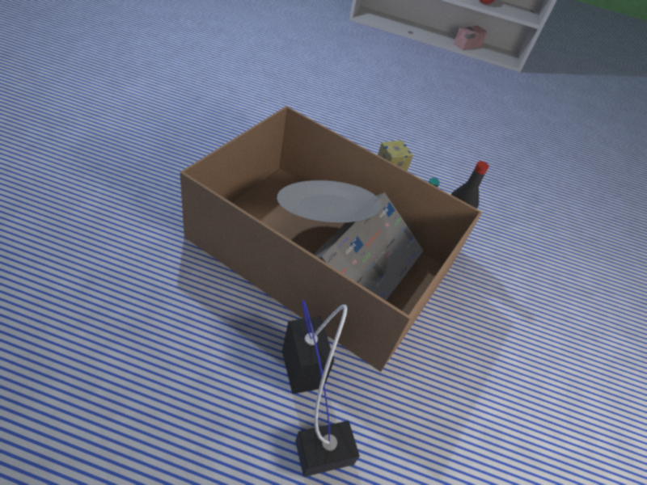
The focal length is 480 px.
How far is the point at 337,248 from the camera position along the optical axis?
110.0 centimetres

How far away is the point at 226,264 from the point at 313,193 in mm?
290

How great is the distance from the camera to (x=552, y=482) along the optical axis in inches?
38.74

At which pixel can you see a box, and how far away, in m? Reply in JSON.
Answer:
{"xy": [374, 250], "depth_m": 1.172}

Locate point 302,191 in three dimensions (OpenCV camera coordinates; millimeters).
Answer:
(-54, -135, 1265)

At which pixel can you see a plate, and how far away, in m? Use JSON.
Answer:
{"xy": [328, 201], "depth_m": 1.234}

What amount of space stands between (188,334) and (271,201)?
476 millimetres

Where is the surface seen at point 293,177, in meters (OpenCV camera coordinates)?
(-0.093, -0.199, 1.474)

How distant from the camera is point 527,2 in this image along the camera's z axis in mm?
2181

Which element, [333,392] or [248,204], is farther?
[248,204]

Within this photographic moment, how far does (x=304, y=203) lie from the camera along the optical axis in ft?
3.98

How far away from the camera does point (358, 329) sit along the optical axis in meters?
1.04

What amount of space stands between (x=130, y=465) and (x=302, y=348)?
373 millimetres

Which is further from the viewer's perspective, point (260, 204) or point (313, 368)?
point (260, 204)

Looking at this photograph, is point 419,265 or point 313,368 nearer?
point 313,368

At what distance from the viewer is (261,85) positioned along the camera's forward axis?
70.67 inches

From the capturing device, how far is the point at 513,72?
7.311 ft

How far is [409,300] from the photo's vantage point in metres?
1.23

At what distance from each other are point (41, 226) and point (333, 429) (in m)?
0.86
